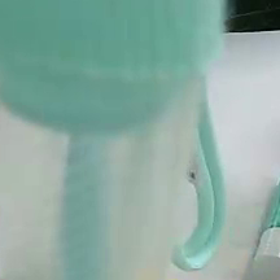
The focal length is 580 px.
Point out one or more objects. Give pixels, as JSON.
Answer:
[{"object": "pouch", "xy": [91, 9]}]

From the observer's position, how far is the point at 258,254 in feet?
1.006

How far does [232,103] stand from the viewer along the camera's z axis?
42.8cm

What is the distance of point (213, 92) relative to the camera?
0.437 metres

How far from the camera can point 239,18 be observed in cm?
67.2

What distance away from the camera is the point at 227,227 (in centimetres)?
33.0

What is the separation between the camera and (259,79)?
17.85 inches
